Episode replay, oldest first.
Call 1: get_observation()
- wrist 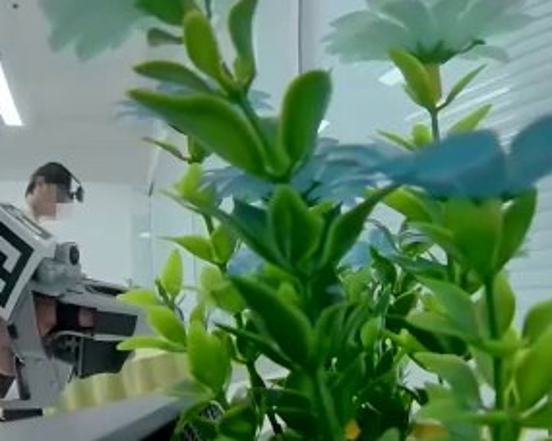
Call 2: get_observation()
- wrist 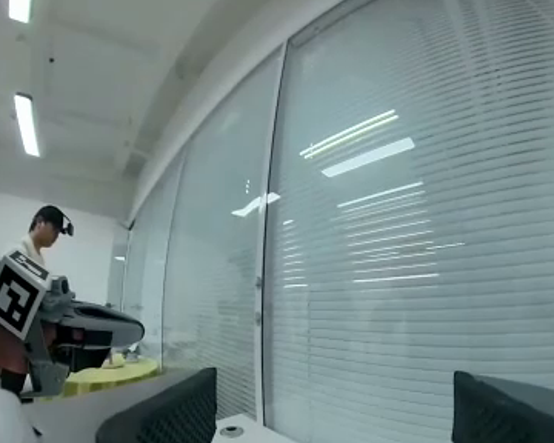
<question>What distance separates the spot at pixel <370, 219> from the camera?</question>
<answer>approx. 46.5 cm</answer>
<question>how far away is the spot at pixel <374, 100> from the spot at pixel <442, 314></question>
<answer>approx. 53.3 cm</answer>
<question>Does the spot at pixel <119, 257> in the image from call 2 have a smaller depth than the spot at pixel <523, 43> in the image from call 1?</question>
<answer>no</answer>
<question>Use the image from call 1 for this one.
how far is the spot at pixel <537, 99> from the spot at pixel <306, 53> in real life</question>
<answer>approx. 55.9 cm</answer>
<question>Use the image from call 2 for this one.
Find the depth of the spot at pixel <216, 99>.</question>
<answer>approx. 154.4 cm</answer>
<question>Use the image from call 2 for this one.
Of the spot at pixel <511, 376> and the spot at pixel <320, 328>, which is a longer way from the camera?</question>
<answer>the spot at pixel <320, 328></answer>
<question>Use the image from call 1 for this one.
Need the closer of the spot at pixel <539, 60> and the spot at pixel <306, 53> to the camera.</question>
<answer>the spot at pixel <539, 60></answer>
